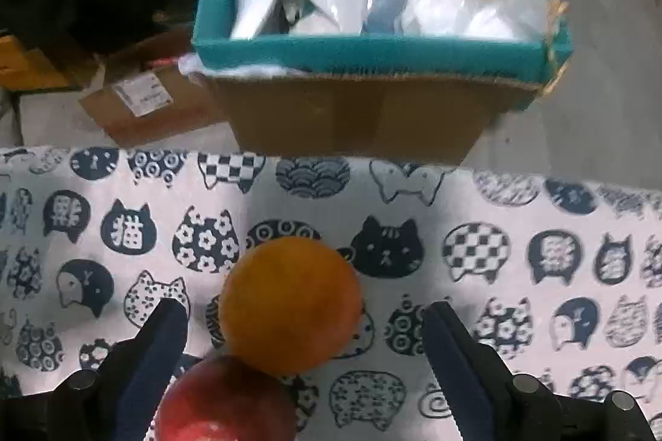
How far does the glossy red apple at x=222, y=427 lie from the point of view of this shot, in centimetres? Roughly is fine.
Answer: About 13 cm.
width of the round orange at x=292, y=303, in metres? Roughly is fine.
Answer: Something like 0.06 m.
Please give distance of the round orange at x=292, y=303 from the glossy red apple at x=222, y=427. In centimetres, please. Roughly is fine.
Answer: The distance is about 6 cm.
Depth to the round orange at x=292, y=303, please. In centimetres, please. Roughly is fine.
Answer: Close to 14 cm.
